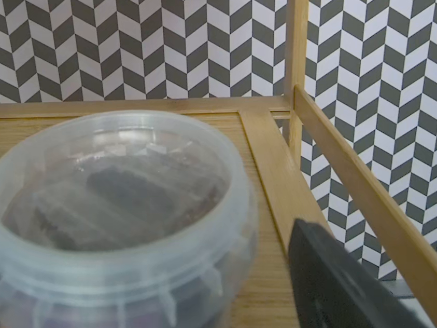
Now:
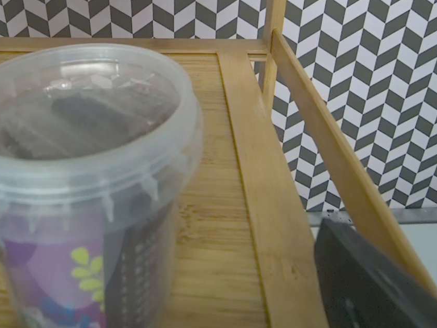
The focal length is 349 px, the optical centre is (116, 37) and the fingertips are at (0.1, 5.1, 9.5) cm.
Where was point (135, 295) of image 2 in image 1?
out of view
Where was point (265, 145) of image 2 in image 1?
[305, 211]
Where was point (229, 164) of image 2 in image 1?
[269, 237]
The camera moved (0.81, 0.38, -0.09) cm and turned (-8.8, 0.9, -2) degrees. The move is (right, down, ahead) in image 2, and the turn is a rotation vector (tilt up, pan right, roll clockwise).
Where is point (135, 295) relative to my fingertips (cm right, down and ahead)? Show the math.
Match in image 1: out of view, so can't triangulate
Depth by eye ≈ 9.5 cm
Right of the camera ≈ 0.5 cm
Down from the camera ≈ 6.6 cm
Offset = (right, down, depth) - fingertips = (0.5, 6.6, 9.5) - (0.1, 5.1, 9.5) = (0.4, 1.5, 0.0) cm
Is that point where the fingertips would close? maybe
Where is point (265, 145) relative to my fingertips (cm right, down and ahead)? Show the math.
Match in image 1: (305, 211)
Lens distortion: small
Corrected for the turn = (305, 211) rotated by (8.8, -0.9, 2) degrees = (282, 153)
Parallax in x = 282 - 265 = 17 px
Pixels from centre = 282 - 116 = 166 px
Depth = (focal length * move right - pixels from centre * move ahead) / parallax = (349 * 0.81 - 166 * (-0.09)) / 17 = (282.69 - (-14.94)) / 17 = 297.63 / 17 = 17.5 cm
Right of the camera ≈ 7.4 cm
Down from the camera ≈ 5.0 cm
Offset = (right, down, depth) - fingertips = (7.4, 5.0, 17.5) - (0.1, 5.1, 9.5) = (7.3, -0.1, 8.0) cm
Is that point where the fingertips would close? no
